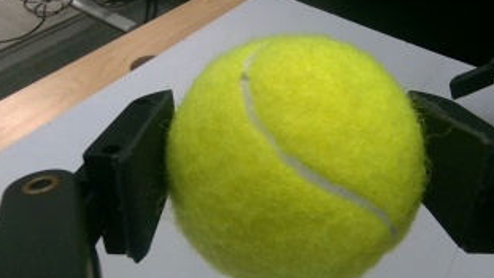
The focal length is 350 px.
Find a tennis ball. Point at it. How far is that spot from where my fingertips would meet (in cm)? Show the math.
Where the fingertips would meet: at (281, 129), depth ≈ 10.8 cm
Tennis ball: at (296, 153), depth ≈ 7.4 cm
Ahead = object depth - fingertip depth = 7.4 - 10.8 = -3.4 cm
Right of the fingertips ≈ 0.2 cm
Down from the fingertips ≈ 0.7 cm
Distance = √(ahead² + right² + down²) = √((-3.4)² + 0.2² + 0.7²) = 3.5 cm
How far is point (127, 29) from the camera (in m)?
1.686
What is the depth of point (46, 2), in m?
1.872
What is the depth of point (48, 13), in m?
1.811
